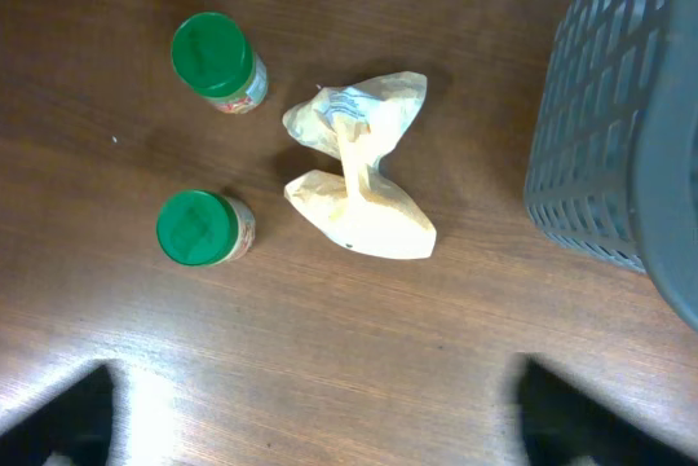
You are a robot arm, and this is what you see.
<question>Would rotating the camera to the left push the green lid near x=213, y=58 further from the centre of view?
[A] no
[B] yes</question>
<answer>A</answer>
<question>For a narrow frame that holds only half the photo, right or left, which half should go in so the green lid is excluded?
[A] left
[B] right</question>
<answer>B</answer>
